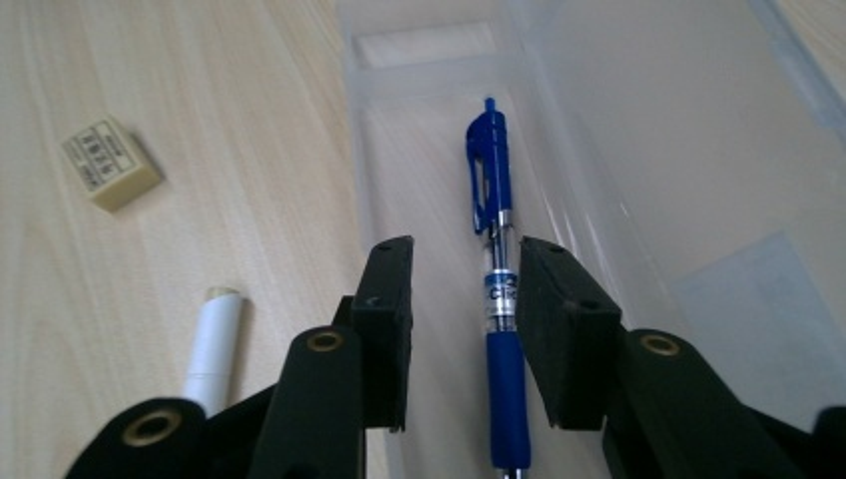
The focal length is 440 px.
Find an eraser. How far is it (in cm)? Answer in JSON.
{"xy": [112, 166], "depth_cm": 16.0}
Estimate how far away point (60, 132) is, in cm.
18.2
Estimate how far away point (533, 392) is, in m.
0.14
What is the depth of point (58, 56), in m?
0.20
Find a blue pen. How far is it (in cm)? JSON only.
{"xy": [485, 132], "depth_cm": 16.5}
